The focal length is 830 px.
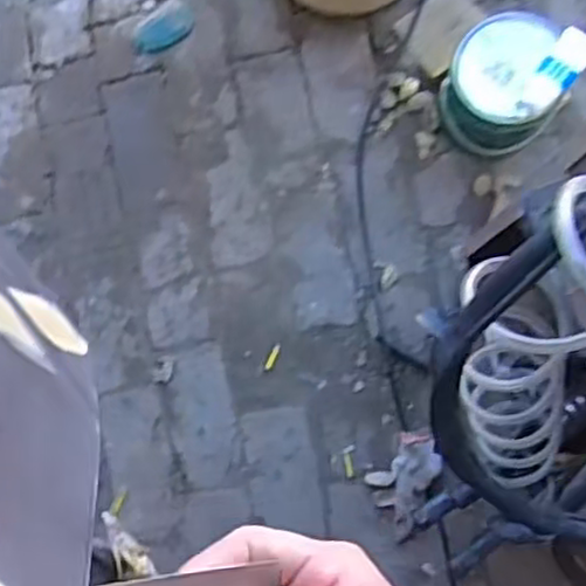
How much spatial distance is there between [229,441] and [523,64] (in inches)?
26.83

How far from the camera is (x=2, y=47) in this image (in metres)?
1.406

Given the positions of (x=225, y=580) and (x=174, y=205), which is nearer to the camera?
(x=225, y=580)

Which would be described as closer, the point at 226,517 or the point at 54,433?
the point at 54,433

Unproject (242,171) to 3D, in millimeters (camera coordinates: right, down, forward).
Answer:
(-82, -193, 1352)

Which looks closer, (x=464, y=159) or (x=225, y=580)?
(x=225, y=580)

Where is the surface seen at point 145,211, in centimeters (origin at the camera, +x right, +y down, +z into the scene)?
(-24.3, -13.4, 136.3)

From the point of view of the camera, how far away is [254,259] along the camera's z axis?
52.73 inches

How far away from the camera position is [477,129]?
121.0 centimetres

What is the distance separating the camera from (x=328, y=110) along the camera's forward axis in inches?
53.33

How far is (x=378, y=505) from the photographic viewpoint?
126.1cm

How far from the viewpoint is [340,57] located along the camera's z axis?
1.359m

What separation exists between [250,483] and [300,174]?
49.6 cm

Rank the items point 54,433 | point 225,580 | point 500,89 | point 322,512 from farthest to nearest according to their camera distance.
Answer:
point 322,512
point 500,89
point 54,433
point 225,580

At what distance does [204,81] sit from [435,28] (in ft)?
1.195

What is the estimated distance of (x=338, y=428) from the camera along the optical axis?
4.273ft

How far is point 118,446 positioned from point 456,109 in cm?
72.3

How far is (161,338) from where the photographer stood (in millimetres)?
1335

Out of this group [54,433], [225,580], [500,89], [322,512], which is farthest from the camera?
[322,512]

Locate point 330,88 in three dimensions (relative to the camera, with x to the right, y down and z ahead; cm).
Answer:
(5.6, -32.1, 135.8)

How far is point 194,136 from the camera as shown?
137.0 cm

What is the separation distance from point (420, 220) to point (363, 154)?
0.450ft

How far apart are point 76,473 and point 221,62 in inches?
37.97
